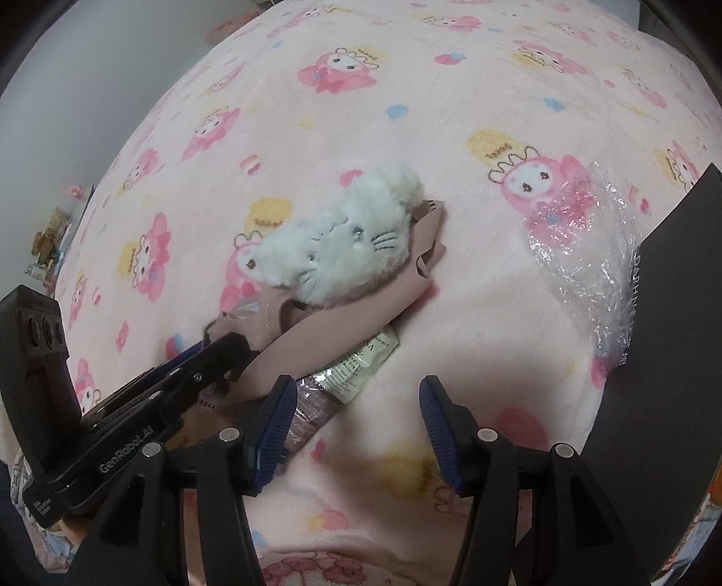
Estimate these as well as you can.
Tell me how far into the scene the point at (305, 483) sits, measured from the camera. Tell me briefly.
The scene depth at the point at (305, 483) is 14.3 centimetres.
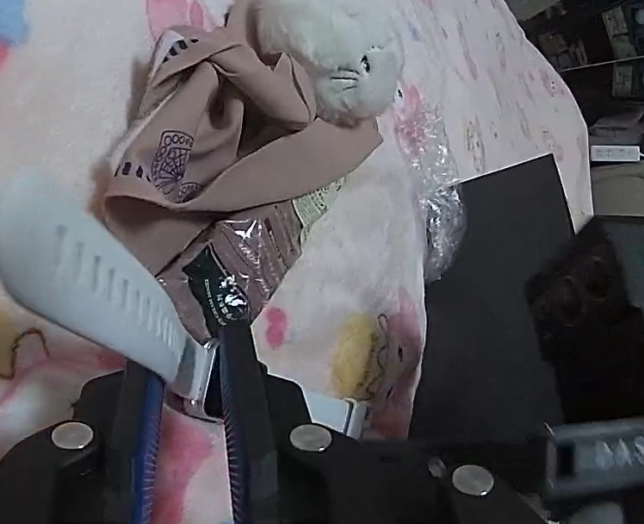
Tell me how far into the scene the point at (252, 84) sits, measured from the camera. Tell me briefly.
The scene depth at the point at (252, 84) is 15.2 centimetres.
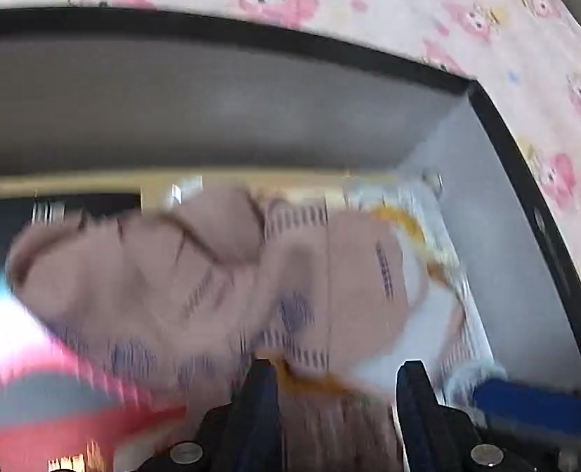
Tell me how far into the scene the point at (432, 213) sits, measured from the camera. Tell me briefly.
The scene depth at the point at (432, 213) is 25.7 centimetres.
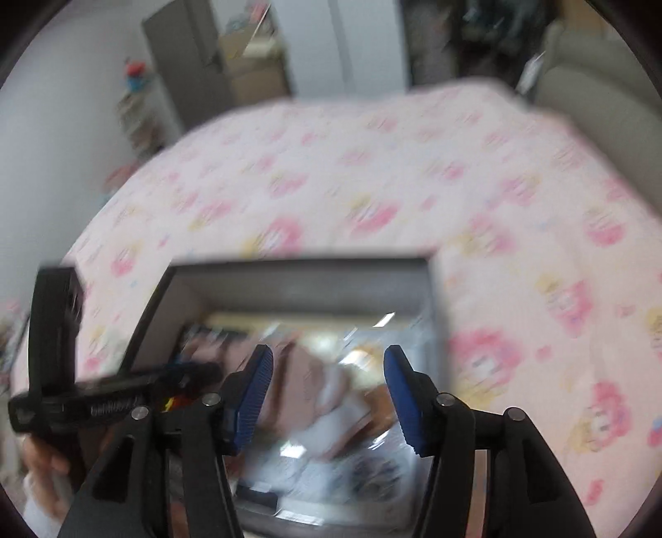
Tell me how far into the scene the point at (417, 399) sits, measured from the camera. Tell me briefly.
The scene depth at the point at (417, 399) is 8.0 centimetres.
